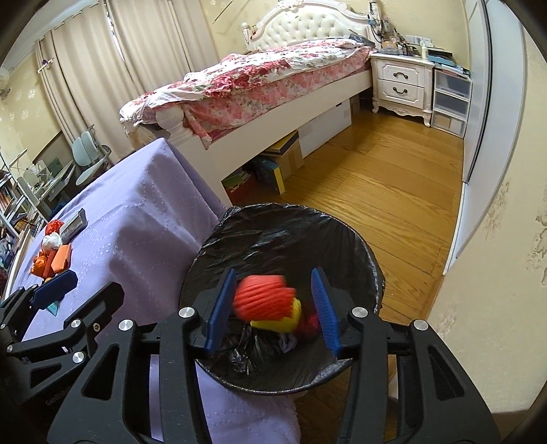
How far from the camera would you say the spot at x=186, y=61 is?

Roughly 219.3 cm from the viewpoint.

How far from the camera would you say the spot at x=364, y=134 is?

Roughly 131.0 cm from the viewpoint.

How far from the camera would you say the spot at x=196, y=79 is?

Roughly 71.5 cm from the viewpoint.

